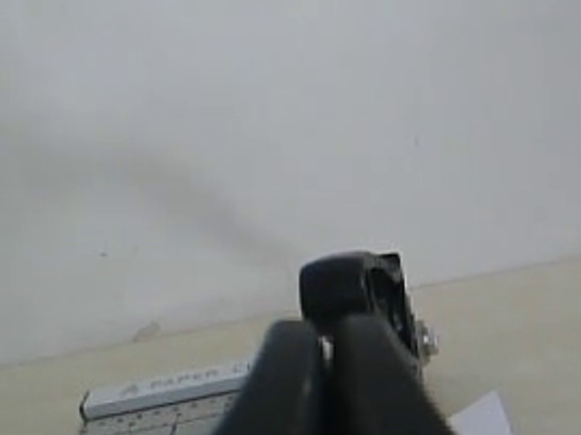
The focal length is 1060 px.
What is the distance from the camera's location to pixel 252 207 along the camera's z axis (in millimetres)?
714

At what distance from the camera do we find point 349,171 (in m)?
0.694

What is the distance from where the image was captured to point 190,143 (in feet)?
2.300

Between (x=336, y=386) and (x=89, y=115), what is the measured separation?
0.622 metres

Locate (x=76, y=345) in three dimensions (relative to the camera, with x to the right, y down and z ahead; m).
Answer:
(-0.151, 0.089, 0.771)

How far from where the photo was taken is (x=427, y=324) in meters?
0.669

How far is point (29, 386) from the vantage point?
0.738 metres

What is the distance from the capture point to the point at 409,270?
2.352 feet

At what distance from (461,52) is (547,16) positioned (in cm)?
5.7

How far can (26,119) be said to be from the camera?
0.709 metres

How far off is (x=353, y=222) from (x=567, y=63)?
0.174 m

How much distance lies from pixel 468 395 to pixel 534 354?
0.049 metres

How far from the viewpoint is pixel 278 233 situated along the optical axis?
0.719 meters

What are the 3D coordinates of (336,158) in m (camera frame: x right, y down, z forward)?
(0.030, -0.039, 0.692)

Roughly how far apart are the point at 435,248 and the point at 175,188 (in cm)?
17.9

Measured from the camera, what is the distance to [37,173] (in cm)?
72.3

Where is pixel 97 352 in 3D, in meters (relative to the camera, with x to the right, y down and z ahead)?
(-0.134, 0.092, 0.760)

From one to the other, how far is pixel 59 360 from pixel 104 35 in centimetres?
23.6

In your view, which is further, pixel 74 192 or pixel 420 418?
pixel 74 192
